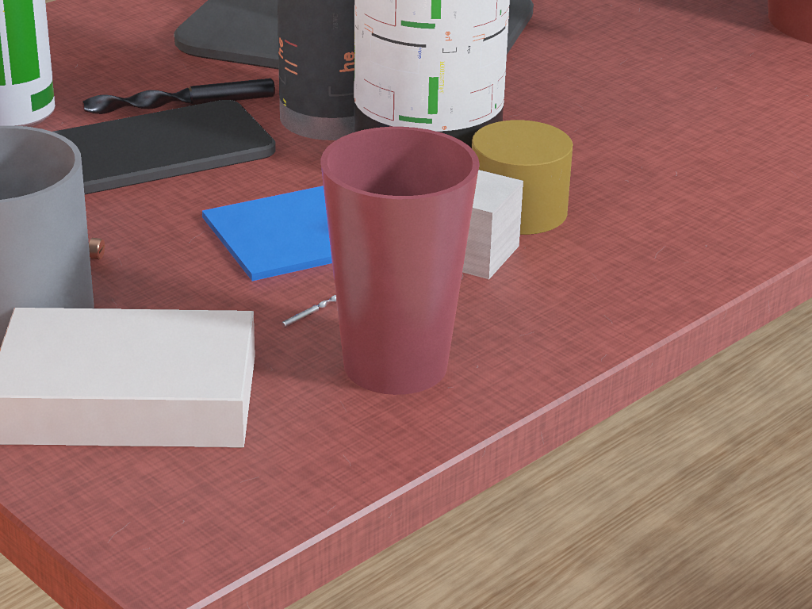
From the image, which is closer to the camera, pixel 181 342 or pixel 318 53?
pixel 181 342

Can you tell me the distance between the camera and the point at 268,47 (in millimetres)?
1153

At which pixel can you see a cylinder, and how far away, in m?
[531,165], 0.943 m

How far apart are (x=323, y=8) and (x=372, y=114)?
7.4 cm

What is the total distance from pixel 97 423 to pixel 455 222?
18.5cm

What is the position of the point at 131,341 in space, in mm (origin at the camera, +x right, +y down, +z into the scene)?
(-129, 17, 816)

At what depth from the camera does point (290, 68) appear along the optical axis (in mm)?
1047

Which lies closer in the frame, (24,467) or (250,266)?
(24,467)

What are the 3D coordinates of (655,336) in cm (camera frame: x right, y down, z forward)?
(12.6, 1.6, 88.0)

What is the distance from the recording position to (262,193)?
1001 mm

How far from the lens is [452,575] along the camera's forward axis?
205.4cm

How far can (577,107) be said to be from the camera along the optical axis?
1.11 meters

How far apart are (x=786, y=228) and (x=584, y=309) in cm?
15.1

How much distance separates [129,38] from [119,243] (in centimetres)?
28.2

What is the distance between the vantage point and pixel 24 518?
0.75 metres

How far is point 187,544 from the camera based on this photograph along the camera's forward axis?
2.407 feet

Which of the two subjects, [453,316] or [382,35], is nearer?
[453,316]

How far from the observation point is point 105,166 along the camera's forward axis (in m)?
1.01
